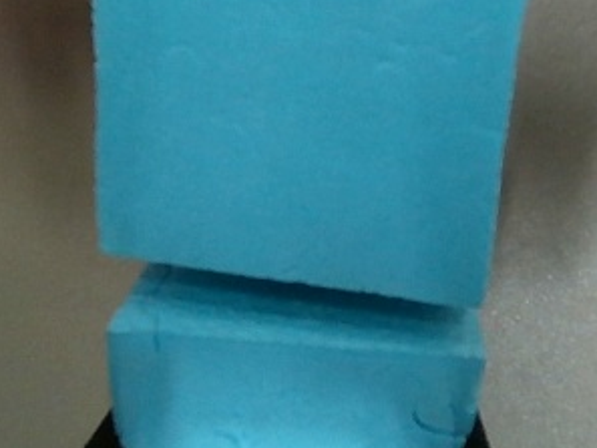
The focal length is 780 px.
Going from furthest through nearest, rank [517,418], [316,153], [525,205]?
[517,418], [525,205], [316,153]

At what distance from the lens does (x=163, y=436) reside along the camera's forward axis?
5.09 inches

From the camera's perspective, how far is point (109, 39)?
0.109 meters

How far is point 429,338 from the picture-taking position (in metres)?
0.120

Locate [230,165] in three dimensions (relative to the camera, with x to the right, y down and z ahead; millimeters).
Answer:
(-10, -8, 112)

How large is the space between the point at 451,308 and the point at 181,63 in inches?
2.21

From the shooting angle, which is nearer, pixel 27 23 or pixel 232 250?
pixel 232 250

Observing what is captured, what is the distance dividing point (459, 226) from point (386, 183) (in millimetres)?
12

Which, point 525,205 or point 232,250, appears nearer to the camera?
point 232,250

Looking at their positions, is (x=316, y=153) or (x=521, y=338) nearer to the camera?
(x=316, y=153)

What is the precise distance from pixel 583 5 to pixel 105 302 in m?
0.132

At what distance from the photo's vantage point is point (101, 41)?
0.358ft

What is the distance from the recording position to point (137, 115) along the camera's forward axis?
4.42 inches

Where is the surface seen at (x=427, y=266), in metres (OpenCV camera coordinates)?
(0.018, 0.006, 0.112)

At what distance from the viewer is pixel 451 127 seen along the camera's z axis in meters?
0.103

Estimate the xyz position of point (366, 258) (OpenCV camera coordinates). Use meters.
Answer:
(0.010, 0.005, 0.113)

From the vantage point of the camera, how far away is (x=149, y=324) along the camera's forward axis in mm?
122

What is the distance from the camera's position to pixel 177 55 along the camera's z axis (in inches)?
4.23

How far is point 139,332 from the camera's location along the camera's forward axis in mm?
122

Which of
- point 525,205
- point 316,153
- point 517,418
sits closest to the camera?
point 316,153

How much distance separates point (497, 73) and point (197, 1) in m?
0.041

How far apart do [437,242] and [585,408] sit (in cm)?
9.4

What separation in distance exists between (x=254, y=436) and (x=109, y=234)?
3.9 cm
